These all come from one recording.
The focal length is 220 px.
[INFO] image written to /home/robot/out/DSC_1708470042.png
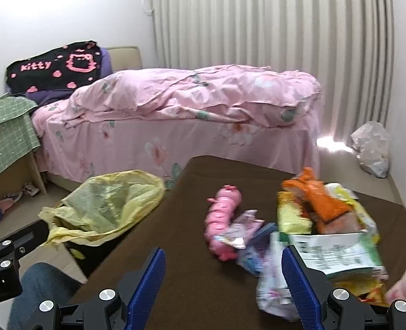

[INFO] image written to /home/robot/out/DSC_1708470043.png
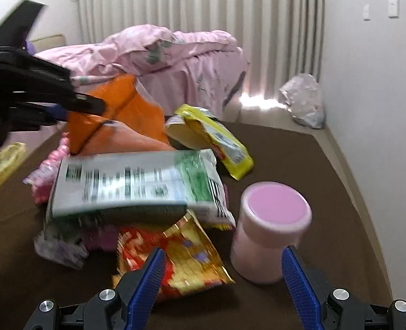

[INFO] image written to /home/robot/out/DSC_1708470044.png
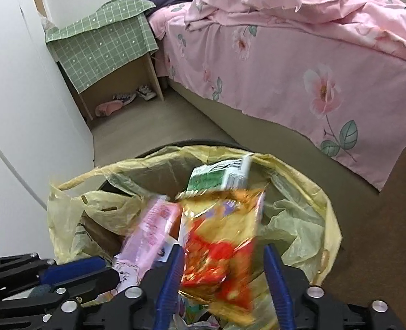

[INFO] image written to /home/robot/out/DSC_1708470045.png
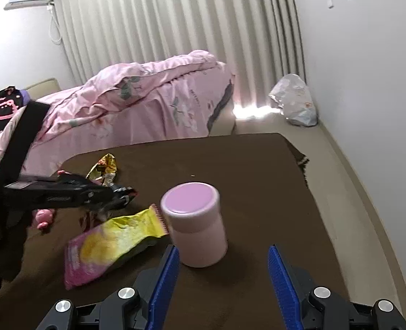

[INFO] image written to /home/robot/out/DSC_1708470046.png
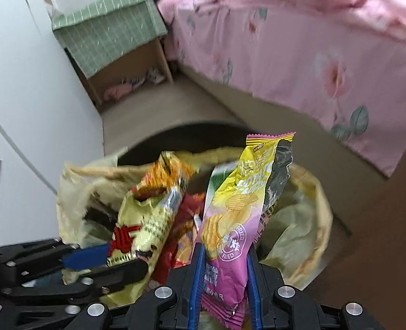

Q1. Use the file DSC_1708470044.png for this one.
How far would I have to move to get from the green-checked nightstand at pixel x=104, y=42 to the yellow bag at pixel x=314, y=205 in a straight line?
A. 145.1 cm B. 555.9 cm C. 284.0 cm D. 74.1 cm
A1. A.

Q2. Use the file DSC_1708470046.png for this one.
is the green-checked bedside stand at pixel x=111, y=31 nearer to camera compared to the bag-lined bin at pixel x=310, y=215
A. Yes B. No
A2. B.

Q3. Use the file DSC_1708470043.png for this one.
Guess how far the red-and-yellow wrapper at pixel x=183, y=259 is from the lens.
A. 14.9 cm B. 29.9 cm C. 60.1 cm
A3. A.

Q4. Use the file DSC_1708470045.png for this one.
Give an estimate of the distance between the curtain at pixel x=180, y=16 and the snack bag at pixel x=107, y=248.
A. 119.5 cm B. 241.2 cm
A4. B.

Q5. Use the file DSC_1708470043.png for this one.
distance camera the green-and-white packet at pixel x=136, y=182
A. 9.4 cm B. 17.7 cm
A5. B.

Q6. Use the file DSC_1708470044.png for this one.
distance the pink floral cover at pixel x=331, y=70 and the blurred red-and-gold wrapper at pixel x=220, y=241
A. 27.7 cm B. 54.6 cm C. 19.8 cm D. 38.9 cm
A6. D.

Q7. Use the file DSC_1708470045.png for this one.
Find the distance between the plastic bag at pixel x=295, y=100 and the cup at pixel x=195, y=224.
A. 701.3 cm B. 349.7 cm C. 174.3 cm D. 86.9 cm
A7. C.

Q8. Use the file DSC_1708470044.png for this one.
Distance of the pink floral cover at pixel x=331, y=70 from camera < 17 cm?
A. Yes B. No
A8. B.

